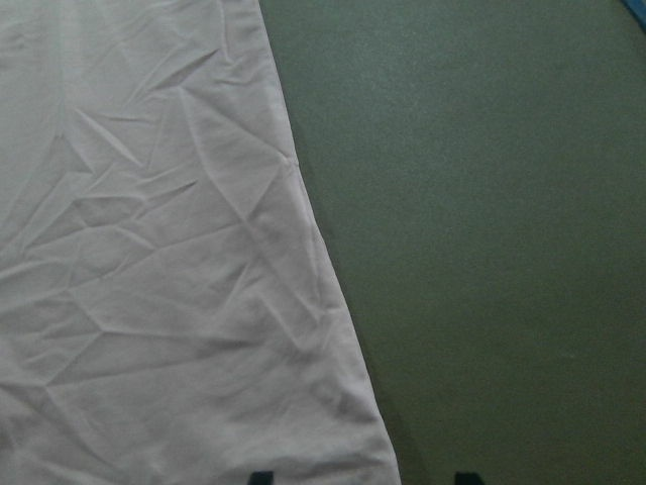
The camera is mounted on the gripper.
The point at (556, 299) is at a depth of 179mm.
The point at (568, 318) is at a depth of 176mm.
Relative to the camera, the point at (301, 39) sits at a depth of 237mm.
Between the point at (299, 65) and the point at (158, 368), the nearer to the camera turns out to be the point at (158, 368).
